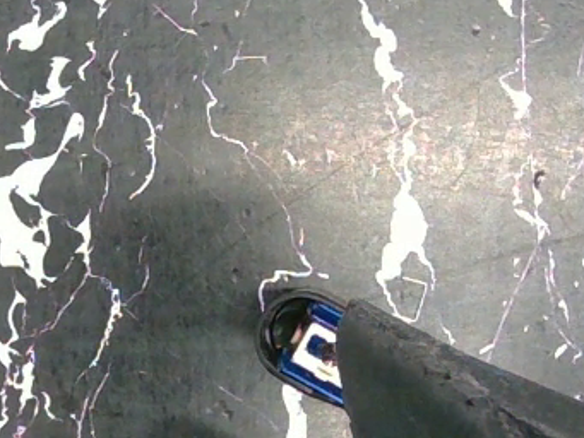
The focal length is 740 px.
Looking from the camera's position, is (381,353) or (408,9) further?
(408,9)

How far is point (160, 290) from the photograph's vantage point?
239 mm

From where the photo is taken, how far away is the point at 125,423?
24.0 cm

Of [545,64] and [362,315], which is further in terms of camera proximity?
[545,64]

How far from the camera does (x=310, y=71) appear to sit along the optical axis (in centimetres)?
24.1

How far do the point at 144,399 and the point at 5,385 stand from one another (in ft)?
0.16

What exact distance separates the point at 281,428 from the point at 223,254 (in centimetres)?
5.9

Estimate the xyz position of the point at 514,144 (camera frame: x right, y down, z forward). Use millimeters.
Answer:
(65, -23, 245)

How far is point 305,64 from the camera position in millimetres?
241

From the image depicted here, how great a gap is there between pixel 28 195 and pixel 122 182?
1.27 inches

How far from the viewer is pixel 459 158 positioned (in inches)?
9.61

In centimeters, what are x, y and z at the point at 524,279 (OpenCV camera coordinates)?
(6.9, 1.9, 24.6)

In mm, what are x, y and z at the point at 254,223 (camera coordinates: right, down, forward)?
(-13, 1, 241)

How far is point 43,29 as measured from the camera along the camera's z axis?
0.23 metres

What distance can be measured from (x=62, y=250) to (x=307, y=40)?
0.341 ft

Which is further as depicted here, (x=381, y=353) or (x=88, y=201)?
(x=88, y=201)

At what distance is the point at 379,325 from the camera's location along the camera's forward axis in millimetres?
134

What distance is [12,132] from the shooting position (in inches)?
9.25

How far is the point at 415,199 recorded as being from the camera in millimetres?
244

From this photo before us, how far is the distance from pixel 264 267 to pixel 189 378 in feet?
0.14

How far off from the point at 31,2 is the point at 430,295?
0.523ft
